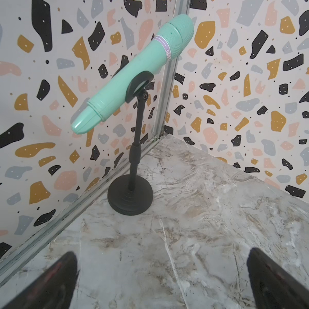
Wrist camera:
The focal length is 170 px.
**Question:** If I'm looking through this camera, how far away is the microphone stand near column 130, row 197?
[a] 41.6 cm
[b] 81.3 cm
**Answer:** [a] 41.6 cm

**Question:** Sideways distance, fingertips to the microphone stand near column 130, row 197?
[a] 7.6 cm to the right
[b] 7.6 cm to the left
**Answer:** [b] 7.6 cm to the left

